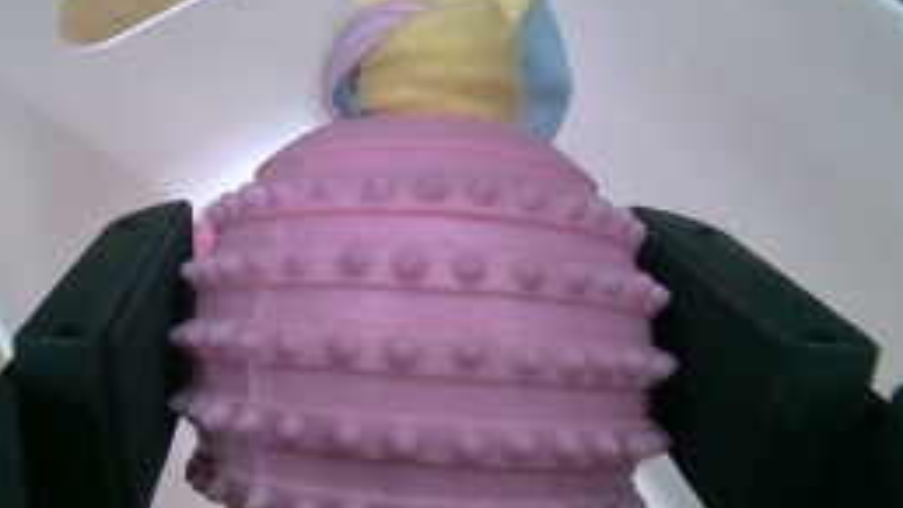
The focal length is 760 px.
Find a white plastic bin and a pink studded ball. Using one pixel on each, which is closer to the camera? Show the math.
White plastic bin: pixel (792, 117), depth ≈ 19.0 cm
Pink studded ball: pixel (432, 366), depth ≈ 6.6 cm
Comparison: 6.6 < 19.0
Answer: pink studded ball
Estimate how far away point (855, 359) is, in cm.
6.7
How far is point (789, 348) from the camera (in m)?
0.067
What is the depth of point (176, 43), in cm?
25.0
